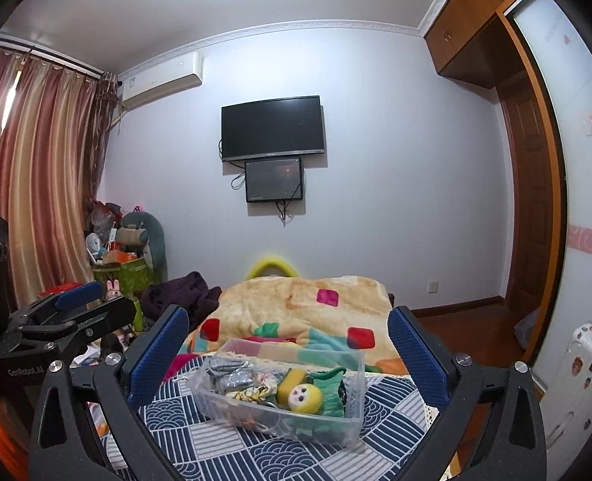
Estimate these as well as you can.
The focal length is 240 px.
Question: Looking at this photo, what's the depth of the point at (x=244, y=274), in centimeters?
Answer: 176.3 centimeters

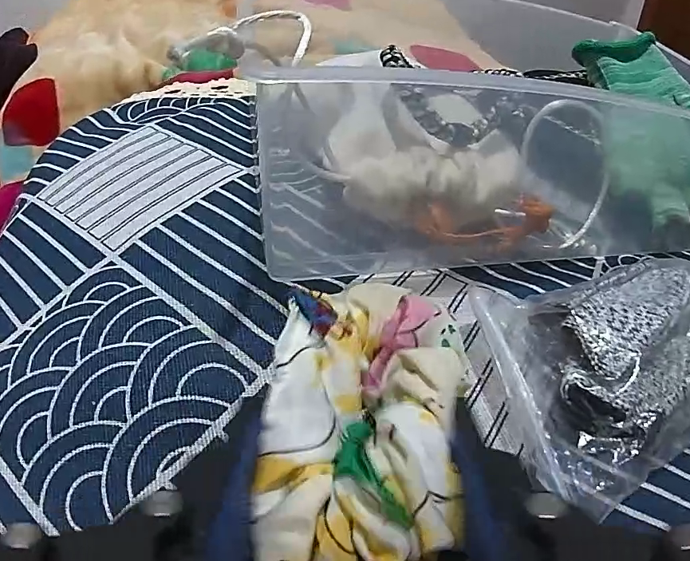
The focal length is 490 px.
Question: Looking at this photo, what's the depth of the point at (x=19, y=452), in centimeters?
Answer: 10.6 centimeters

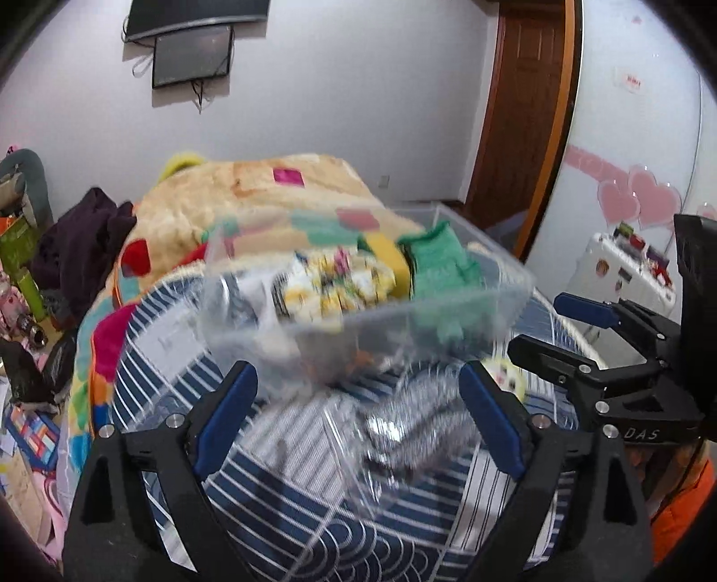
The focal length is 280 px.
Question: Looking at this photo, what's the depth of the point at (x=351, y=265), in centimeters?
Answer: 19.4 centimeters

